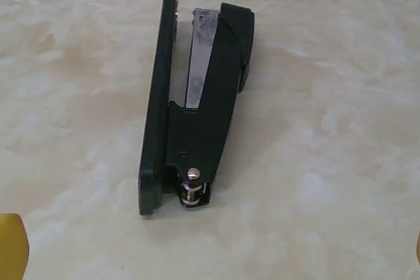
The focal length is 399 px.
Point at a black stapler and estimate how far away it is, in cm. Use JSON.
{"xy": [202, 100], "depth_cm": 21.1}
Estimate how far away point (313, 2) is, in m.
0.324
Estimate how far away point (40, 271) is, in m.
0.176
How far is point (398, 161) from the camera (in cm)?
21.4
